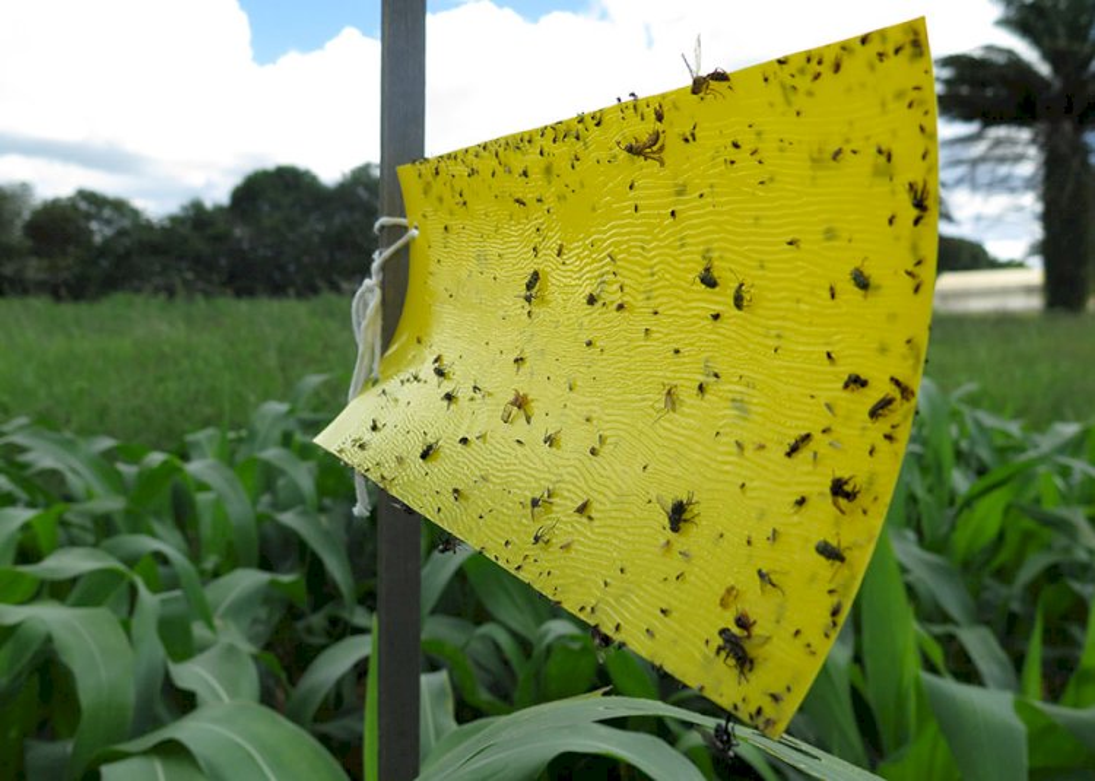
[INFO] more distant: the white string at (373, 329) or the yellow sticky trap at (675, 358): The white string.
[INFO] distance camera to the surface at (910, 224): 35.5 centimetres.
[INFO] camera depth of the surface at (648, 152): 41.3 centimetres.
